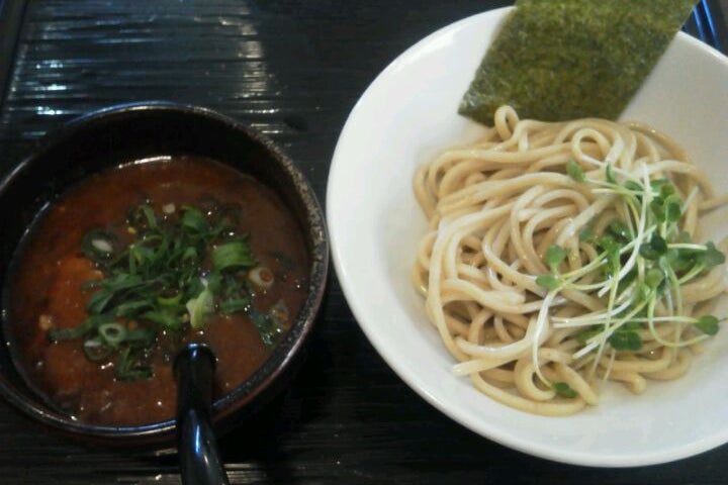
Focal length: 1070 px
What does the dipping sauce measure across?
That'd be about 14.3 centimeters.
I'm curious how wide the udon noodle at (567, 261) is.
It's about 13.7 centimeters across.
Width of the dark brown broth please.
roughly 14.3 centimeters
